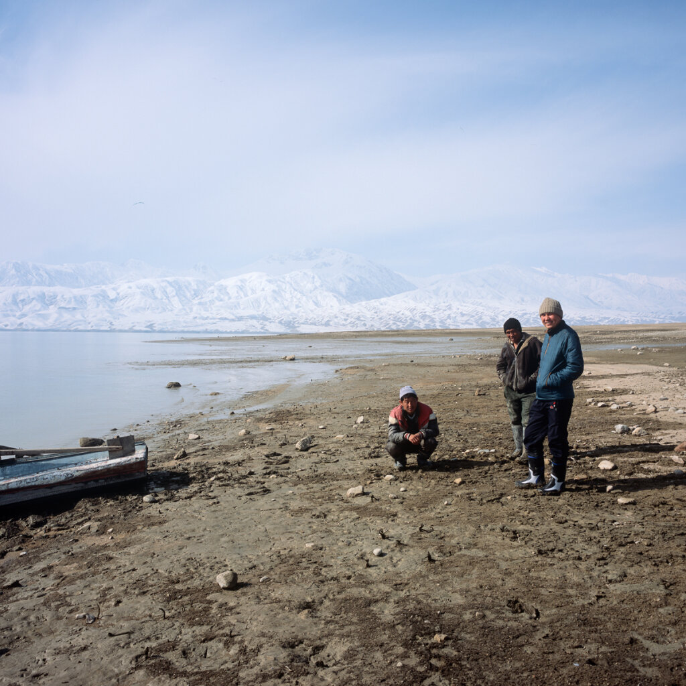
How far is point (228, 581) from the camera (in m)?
4.164
